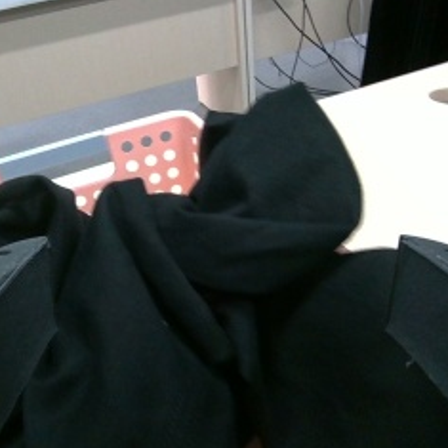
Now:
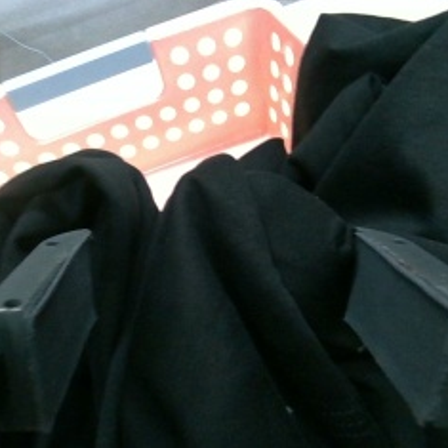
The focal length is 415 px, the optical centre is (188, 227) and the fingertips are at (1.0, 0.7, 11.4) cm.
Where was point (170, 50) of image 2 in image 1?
[120, 142]
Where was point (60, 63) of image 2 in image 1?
[38, 148]
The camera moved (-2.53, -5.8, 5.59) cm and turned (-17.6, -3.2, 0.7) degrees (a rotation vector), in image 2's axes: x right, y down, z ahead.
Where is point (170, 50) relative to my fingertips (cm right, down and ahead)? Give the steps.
In image 1: (120, 142)
Lens distortion: small
With the camera's turn undone = (120, 142) rotated by (17.6, 3.2, -0.7) degrees = (135, -2)
Parallax in y = -2 - 50 = -52 px
Pixels from centre = -2 - 227 = -229 px
Depth = (focal length × move down - pixels from centre × move ahead) / parallax = (415 × (-5.8) - (-229) × 5.59) / (-52) = (-2407 - (-1280.11)) / (-52) = -1126.89 / (-52) = 21.7 cm
Right of the camera = (x - centre x) × depth / focal length = (170 - 188) × 21.7 / 415 = -0.9 cm
Down from the camera = (y - centre y) × depth / focal length = (50 - 227) × 21.7 / 415 = -9.3 cm
Offset = (right, down, depth) - fingertips = (-0.9, -9.3, 21.7) - (1.0, 0.7, 11.4) = (-1.9, -10.0, 10.3) cm
Between the fingers? no
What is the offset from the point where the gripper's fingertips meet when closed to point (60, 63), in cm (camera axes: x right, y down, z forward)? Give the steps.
In image 1: (38, 148)
Lens distortion: small
With the camera's turn undone = (38, 148) rotated by (17.6, 3.2, -0.7) degrees = (47, 8)
Parallax in y = 8 - 63 = -55 px
Pixels from centre = 8 - 227 = -219 px
Depth = (focal length × move down - pixels from centre × move ahead) / parallax = (415 × (-5.8) - (-219) × 5.59) / (-55) = (-2407 - (-1224.21)) / (-55) = -1182.79 / (-55) = 21.5 cm
Right of the camera = (x - centre x) × depth / focal length = (60 - 188) × 21.5 / 415 = -6.6 cm
Down from the camera = (y - centre y) × depth / focal length = (63 - 227) × 21.5 / 415 = -8.5 cm
Offset = (right, down, depth) - fingertips = (-6.6, -8.5, 21.5) - (1.0, 0.7, 11.4) = (-7.6, -9.2, 10.1) cm
Between the fingers? no
